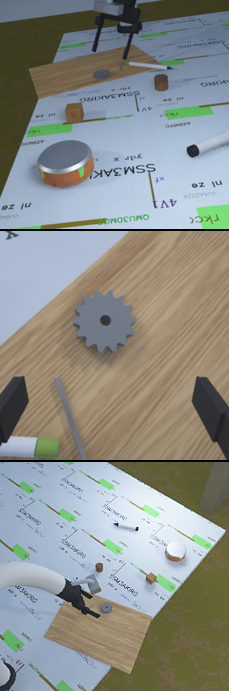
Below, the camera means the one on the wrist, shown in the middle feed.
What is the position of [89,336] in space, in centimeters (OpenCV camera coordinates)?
(-1.7, -0.6, 14.0)

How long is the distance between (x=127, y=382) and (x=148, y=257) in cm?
9.8

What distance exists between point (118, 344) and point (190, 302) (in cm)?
6.9

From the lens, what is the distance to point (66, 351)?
145 millimetres

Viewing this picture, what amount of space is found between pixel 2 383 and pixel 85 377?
0.05 m

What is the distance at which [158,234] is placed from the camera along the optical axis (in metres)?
0.17

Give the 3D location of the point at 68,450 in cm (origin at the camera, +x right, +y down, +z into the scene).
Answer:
(-2.9, 6.8, 13.7)

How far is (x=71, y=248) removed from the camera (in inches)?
6.23

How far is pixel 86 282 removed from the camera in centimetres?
15.4

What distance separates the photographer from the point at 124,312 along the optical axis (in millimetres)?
147

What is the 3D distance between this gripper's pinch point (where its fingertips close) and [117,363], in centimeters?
4.4

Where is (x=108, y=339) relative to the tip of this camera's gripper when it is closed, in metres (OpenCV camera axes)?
(-0.002, -0.026, 0.034)

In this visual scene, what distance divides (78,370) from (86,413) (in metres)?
0.03

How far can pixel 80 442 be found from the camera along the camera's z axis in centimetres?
13.6

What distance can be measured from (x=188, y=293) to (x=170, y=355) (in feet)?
0.17

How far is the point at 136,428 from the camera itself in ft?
0.48

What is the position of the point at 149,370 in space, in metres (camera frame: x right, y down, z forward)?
(0.026, 0.018, 0.155)

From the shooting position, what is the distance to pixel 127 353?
15.3 centimetres

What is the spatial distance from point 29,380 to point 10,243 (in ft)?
0.32

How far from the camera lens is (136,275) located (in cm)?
16.3
